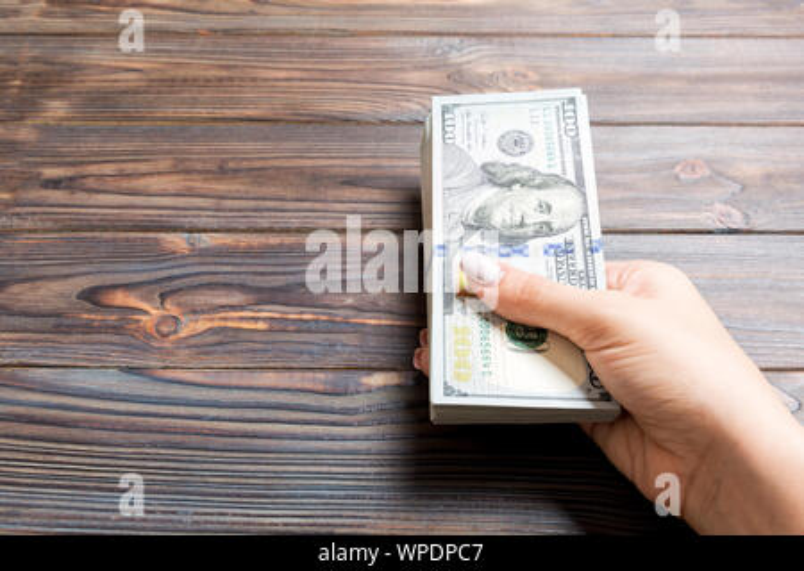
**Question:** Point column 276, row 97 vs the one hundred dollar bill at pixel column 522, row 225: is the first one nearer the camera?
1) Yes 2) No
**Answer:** 2

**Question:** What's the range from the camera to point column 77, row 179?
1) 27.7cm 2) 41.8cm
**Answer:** 2

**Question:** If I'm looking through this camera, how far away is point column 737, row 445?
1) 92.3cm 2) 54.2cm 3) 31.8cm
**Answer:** 3

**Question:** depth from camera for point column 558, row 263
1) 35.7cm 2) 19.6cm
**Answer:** 1

